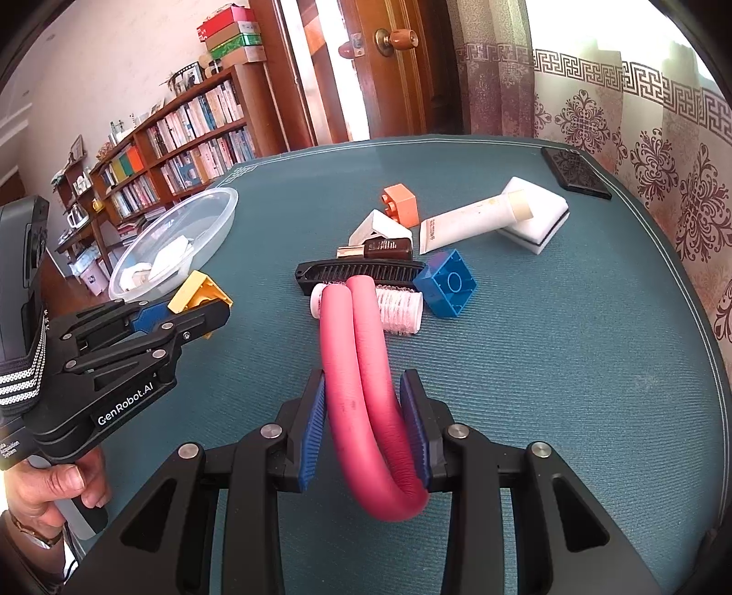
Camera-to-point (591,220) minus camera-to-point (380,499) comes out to 135 millimeters.
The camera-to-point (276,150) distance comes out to 1140 millimeters.
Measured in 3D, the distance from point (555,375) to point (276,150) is 1371 millimeters.
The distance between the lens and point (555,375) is 135 millimeters.
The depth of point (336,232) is 274 millimeters.
